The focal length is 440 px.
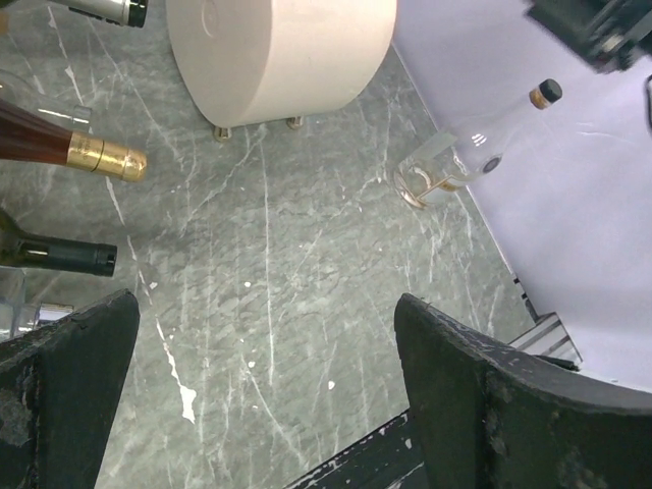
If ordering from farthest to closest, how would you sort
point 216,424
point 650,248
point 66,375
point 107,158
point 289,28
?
point 650,248
point 216,424
point 289,28
point 107,158
point 66,375

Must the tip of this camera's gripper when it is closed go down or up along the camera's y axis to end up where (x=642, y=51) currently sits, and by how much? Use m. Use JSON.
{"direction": "up", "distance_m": 0.160}

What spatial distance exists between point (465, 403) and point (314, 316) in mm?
471

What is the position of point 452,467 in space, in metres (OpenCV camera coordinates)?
(0.029, 0.051, 0.103)

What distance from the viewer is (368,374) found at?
57.3 centimetres

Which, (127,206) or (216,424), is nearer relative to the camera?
(216,424)

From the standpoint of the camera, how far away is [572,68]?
70.6cm

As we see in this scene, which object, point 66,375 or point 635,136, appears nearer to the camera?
point 66,375

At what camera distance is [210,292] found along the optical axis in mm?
501

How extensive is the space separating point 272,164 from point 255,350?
0.261 meters

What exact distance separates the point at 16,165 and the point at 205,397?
1.050ft

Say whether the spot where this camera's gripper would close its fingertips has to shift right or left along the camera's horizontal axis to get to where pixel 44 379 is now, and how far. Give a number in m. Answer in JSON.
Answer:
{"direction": "left", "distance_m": 0.036}

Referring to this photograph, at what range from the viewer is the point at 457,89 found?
0.857 meters

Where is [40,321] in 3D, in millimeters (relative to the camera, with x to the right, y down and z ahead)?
(-187, 50, 270)

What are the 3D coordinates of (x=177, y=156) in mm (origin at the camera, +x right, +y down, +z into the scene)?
(-188, -112, 542)

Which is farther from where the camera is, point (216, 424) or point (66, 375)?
point (216, 424)

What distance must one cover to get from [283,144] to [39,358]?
0.583 metres

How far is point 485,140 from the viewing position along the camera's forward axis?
622mm

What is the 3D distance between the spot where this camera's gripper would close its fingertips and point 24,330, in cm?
21.2

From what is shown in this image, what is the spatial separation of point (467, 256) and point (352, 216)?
229mm

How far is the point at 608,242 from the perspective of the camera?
734mm

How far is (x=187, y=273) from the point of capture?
1.625 feet

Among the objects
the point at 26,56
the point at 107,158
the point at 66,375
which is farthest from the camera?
the point at 26,56

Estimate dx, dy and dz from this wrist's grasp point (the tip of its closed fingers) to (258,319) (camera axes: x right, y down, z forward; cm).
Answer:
(-6.1, 7.1, 37.3)

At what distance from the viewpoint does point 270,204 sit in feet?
1.936

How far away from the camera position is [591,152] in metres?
0.717

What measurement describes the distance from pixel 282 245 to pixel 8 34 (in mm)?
415
